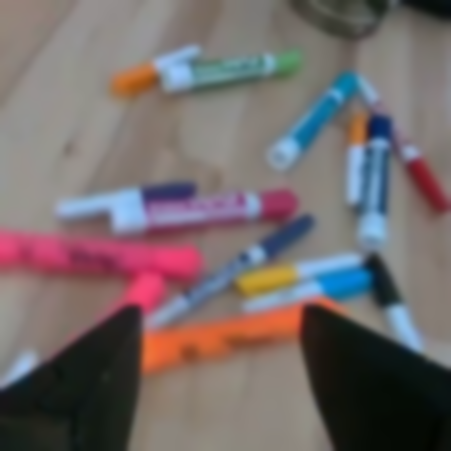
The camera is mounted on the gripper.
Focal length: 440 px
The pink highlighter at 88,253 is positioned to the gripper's left.
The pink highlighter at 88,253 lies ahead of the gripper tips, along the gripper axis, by 131 mm.
